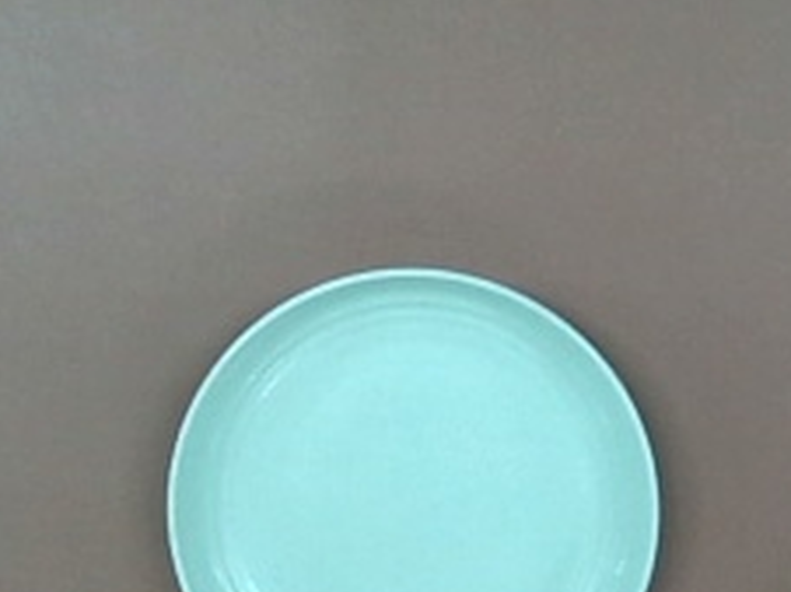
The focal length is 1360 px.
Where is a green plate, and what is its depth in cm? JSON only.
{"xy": [411, 492], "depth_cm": 56.7}
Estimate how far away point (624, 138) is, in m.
0.545
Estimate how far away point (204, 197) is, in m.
0.553
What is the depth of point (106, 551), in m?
0.579
